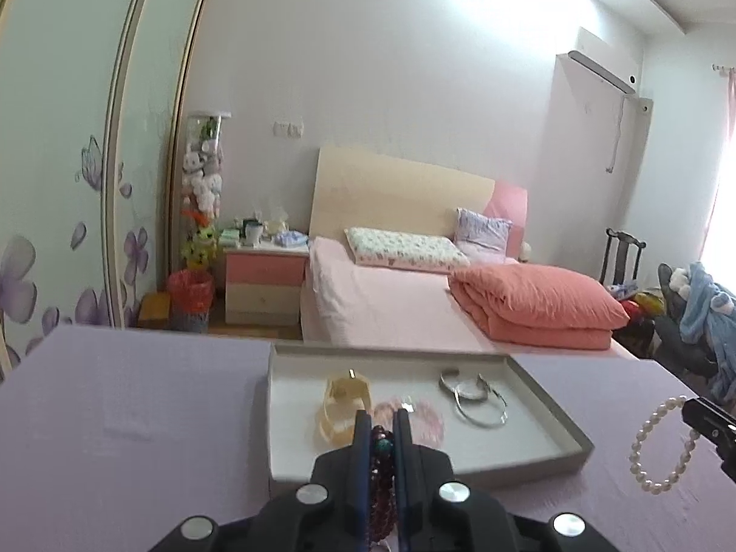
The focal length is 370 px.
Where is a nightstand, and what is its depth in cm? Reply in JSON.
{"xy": [263, 277], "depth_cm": 193.4}
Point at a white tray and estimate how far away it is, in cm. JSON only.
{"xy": [540, 442], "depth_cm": 39.2}
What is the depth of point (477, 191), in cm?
231.9
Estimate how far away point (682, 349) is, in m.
1.598
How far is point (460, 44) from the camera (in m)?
1.888
